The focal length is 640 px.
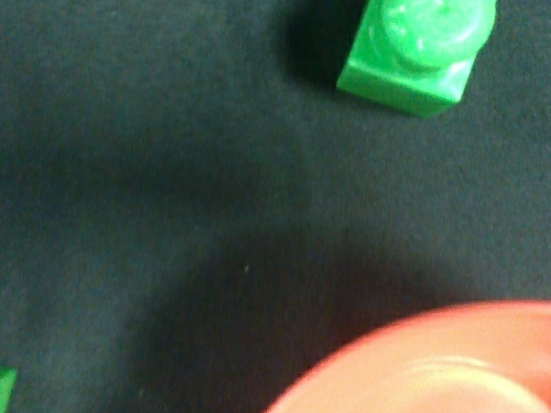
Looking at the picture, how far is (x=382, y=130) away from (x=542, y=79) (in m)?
0.05

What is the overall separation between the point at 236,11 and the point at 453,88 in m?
0.08

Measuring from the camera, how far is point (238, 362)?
20.5 cm

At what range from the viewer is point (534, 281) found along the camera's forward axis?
20.3 centimetres

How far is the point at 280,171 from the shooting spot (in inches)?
8.00

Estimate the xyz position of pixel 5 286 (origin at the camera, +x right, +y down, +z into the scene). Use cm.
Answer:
(-8.6, 2.5, 20.5)

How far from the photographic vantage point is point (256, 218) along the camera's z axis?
0.669 feet

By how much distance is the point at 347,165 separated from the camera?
203 mm

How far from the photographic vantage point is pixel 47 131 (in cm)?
20.4

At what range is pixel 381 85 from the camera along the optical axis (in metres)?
0.17

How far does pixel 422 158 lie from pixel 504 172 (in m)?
0.03

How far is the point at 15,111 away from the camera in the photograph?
204 mm

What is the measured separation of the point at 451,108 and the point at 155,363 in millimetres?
124

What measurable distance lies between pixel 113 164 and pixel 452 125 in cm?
10.8

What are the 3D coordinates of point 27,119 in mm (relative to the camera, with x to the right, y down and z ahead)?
(-79, -28, 204)

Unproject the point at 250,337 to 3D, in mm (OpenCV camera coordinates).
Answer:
(-8, 42, 205)

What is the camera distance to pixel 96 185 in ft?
0.67
